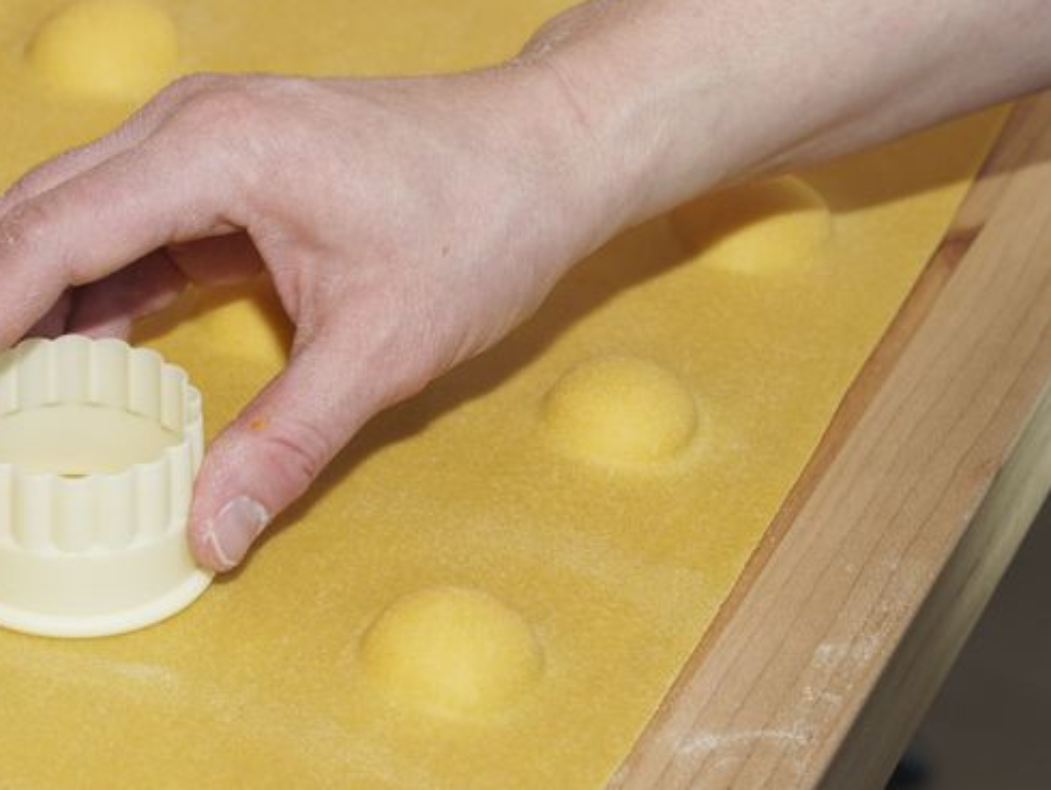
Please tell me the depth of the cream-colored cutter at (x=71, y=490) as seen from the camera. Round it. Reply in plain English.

Close to 77 cm.

